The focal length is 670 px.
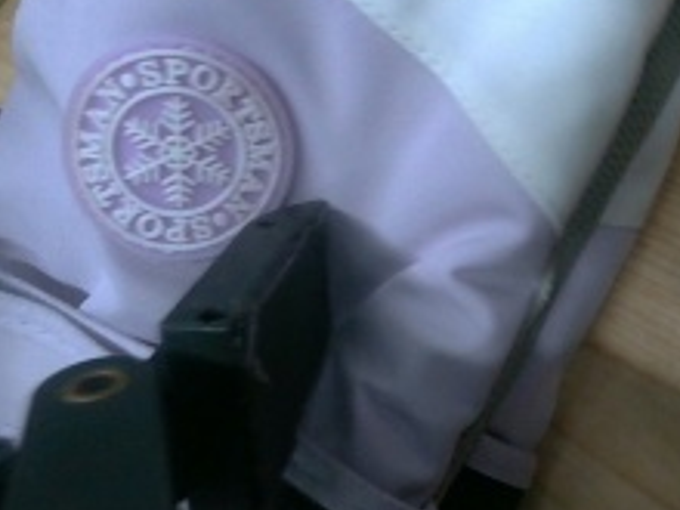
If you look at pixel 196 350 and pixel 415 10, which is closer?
pixel 196 350

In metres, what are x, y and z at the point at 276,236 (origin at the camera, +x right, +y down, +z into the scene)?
(-0.008, -0.002, 0.090)

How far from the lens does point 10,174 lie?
112mm

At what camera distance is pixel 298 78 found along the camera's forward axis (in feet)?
0.32

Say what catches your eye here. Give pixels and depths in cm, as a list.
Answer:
- round snowflake badge (180, 146): 9.9 cm

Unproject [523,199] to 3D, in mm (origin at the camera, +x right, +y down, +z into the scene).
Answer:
(25, -7, 87)

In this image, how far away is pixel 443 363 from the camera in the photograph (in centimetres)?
8.9

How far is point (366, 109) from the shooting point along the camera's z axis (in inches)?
3.84

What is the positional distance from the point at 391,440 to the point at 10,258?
2.59 inches

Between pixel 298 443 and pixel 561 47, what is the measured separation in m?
0.07

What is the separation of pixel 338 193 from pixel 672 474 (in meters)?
0.07

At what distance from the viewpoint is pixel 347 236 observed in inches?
3.87

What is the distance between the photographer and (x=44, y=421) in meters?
0.07

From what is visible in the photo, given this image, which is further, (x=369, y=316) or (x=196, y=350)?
(x=369, y=316)

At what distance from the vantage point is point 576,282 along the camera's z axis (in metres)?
0.11

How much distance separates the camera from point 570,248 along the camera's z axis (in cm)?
10.0

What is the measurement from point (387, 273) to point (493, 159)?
22 mm
